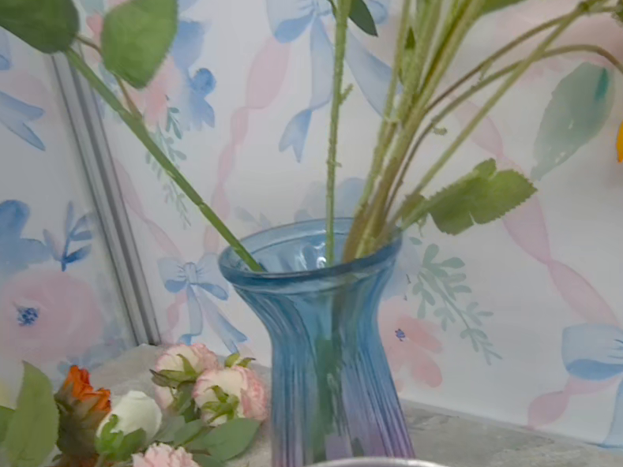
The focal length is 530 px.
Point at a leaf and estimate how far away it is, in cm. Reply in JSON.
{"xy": [138, 36], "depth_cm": 24.4}
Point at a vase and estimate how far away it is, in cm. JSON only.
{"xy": [338, 415], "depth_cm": 30.6}
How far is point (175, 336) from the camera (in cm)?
80.3
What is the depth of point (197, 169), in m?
0.658
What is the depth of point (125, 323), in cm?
81.1
